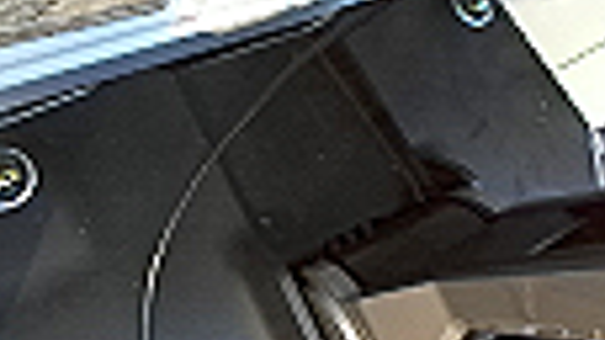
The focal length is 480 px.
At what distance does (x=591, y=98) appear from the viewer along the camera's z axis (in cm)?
73.8

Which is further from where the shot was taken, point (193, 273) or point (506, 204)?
point (506, 204)

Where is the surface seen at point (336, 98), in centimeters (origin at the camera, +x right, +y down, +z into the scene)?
(3.9, -8.2, 55.5)

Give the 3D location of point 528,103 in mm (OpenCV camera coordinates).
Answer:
(264, -77, 573)

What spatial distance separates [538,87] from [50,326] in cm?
57.6

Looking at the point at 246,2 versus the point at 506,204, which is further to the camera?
the point at 246,2

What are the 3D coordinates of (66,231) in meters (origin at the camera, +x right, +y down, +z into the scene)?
(-0.199, 0.051, 0.391)

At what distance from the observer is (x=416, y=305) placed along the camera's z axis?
273 millimetres

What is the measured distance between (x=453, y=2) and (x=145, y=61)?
423 mm

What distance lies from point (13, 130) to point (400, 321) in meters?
0.362

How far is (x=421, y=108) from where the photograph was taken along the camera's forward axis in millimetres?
533

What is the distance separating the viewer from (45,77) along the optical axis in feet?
2.025

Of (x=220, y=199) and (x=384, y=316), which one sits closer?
(x=384, y=316)

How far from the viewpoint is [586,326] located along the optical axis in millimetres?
180

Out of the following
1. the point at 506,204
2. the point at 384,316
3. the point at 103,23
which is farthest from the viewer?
the point at 103,23

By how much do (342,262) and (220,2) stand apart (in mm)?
510

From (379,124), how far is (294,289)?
0.770 feet

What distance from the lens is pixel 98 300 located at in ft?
1.237

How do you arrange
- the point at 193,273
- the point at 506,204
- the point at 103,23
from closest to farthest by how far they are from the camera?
the point at 193,273 → the point at 506,204 → the point at 103,23

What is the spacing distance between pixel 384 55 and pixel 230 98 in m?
0.180

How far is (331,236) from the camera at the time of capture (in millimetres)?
472

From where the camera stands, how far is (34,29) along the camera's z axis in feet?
1.930

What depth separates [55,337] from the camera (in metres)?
0.359
